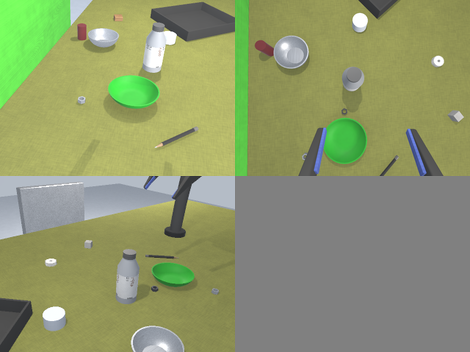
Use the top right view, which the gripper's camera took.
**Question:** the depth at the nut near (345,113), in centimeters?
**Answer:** 35.5

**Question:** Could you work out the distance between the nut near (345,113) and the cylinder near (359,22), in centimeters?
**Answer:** 26.8

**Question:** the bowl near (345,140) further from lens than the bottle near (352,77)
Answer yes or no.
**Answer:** Yes.

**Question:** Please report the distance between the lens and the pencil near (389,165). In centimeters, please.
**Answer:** 34.8

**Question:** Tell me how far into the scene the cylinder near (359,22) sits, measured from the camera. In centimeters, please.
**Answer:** 36.3

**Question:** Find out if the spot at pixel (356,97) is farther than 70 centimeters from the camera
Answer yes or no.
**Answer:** No.

